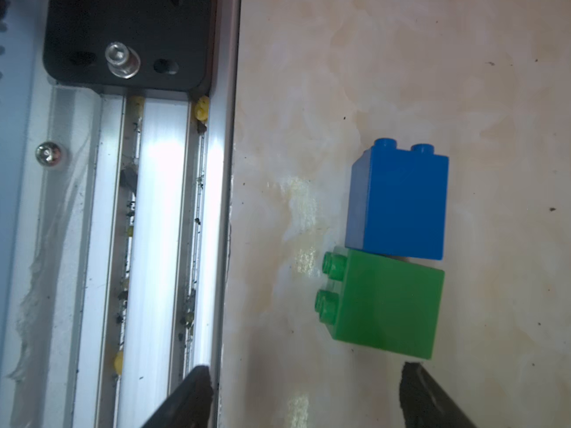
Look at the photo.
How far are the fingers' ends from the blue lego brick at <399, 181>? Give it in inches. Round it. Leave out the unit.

3

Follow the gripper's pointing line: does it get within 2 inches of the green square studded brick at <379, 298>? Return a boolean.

True

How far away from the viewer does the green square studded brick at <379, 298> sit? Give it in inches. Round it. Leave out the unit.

4

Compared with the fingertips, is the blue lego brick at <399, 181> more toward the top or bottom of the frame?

Top

